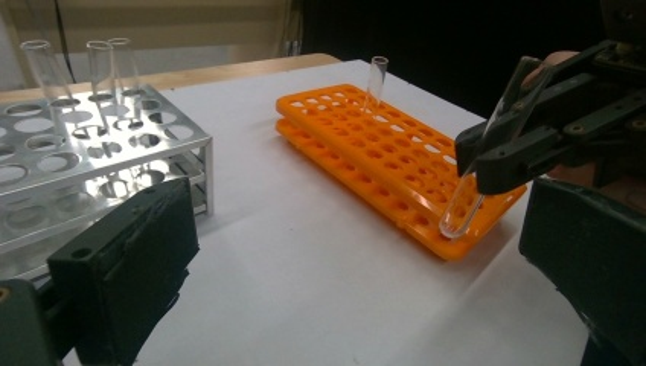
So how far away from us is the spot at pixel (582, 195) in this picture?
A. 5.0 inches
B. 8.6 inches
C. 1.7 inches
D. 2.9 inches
D
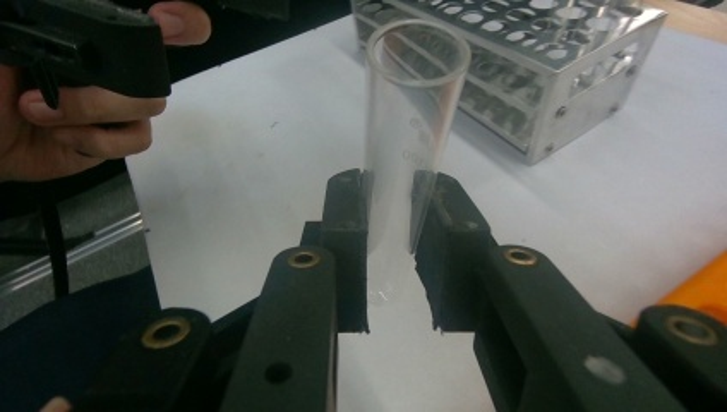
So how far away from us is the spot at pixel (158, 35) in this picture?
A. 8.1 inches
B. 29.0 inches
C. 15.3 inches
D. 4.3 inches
D
